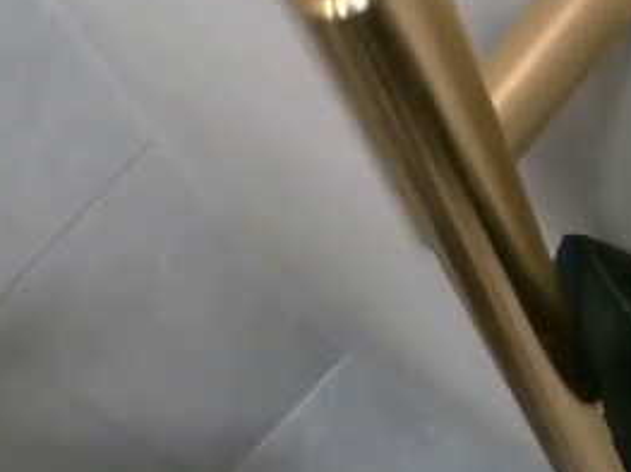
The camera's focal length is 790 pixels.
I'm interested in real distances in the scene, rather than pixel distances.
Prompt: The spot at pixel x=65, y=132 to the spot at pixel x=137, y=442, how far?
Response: 13.5 in

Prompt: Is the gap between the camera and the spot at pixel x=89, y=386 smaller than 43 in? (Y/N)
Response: Y.

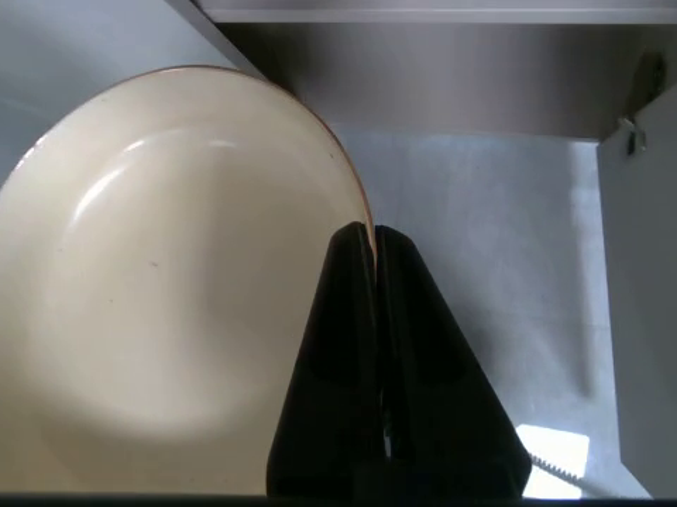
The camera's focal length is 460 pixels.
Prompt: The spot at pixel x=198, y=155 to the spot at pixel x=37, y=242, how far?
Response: 2.5 in

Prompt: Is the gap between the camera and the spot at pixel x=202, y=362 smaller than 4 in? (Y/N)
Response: N.

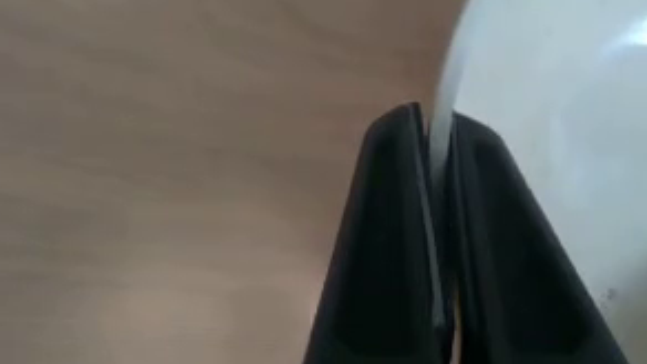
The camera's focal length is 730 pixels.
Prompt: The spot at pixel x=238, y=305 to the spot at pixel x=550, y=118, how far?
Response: 3.1 in

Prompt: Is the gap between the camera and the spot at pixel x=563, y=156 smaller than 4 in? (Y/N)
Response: N.

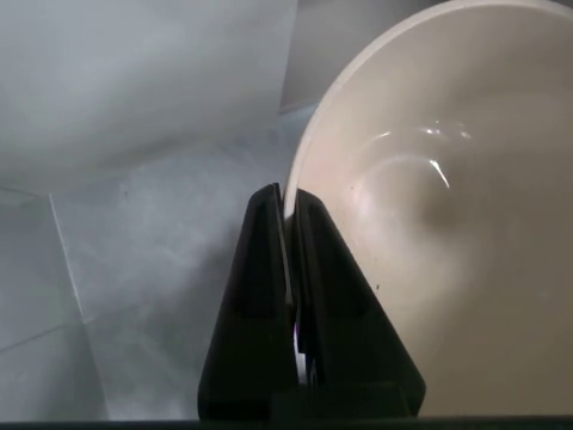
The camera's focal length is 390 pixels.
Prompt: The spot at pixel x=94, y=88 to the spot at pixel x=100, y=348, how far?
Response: 20.9 in

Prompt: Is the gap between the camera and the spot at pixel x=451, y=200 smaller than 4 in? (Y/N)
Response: N.

